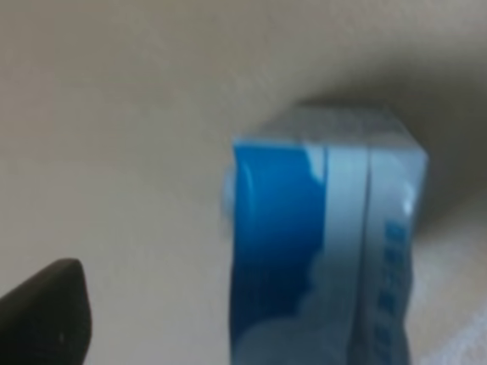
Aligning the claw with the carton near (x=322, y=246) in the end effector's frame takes 0.7 cm right and 1.7 cm up.
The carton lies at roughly 11.0 cm from the camera.
